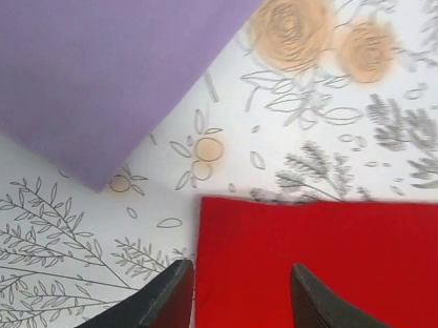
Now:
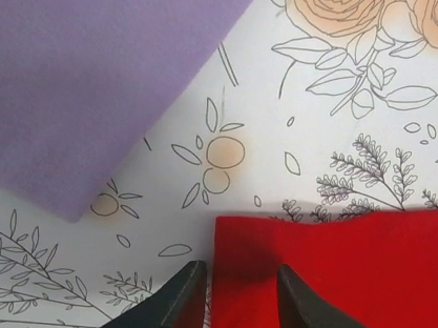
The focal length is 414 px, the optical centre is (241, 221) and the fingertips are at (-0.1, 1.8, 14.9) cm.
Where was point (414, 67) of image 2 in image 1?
[344, 94]
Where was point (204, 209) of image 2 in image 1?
[192, 191]
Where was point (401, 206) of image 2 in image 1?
[342, 198]
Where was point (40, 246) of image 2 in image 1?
[71, 213]
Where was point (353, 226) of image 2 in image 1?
[306, 212]
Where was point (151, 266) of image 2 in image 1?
[151, 234]
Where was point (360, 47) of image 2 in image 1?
[304, 79]
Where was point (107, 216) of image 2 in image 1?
[121, 192]
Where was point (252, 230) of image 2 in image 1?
[229, 210]
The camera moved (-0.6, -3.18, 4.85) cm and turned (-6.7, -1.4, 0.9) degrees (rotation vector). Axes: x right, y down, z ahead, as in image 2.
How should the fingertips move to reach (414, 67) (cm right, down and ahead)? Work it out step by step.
Match in image 1: (344, 94)
Lens distortion: small
Corrected for the turn = (344, 94) rotated by (6.7, 1.4, -0.9) degrees = (357, 36)
Parallax in x = 357 − 414 = -57 px
Pixels from centre = 357 − 241 = 116 px
Depth = (focal length × move right − pixels from centre × move ahead) ÷ parallax = (414 × (-0.6) − 116 × 4.85) ÷ (-57) = (-248.4 − 562.6) ÷ (-57) = -811 ÷ (-57) = 14.2 cm
Right of the camera = (x − centre x) × depth ÷ focal length = (414 − 241) × 14.2 ÷ 414 = 5.9 cm
Down from the camera = (y − centre y) × depth ÷ focal length = (67 − 221) × 14.2 ÷ 414 = -5.3 cm
Offset = (right, down, depth) − fingertips = (5.9, -5.3, 14.2) − (-0.1, 1.8, 14.9) = (6.0, -7.1, -0.7) cm
Is that point where the fingertips would close? no
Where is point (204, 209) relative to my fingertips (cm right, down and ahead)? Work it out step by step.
Match in image 1: (192, 191)
Lens distortion: small
Corrected for the turn = (192, 191) rotated by (6.7, 1.4, -0.9) degrees = (201, 143)
Parallax in y = 143 − 209 = -66 px
Pixels from centre = 143 − 221 = -78 px
Depth = (focal length × move down − pixels from centre × move ahead) ÷ parallax = (414 × (-3.18) − (-78) × 4.85) ÷ (-66) = (-1316.52 − (-378.3)) ÷ (-66) = -938.22 ÷ (-66) = 14.2 cm
Right of the camera = (x − centre x) × depth ÷ focal length = (204 − 241) × 14.2 ÷ 414 = -1.3 cm
Down from the camera = (y − centre y) × depth ÷ focal length = (209 − 221) × 14.2 ÷ 414 = -0.4 cm
Offset = (right, down, depth) − fingertips = (-1.3, -0.4, 14.2) − (-0.1, 1.8, 14.9) = (-1.2, -2.2, -0.7) cm
Is that point where the fingertips would close? no
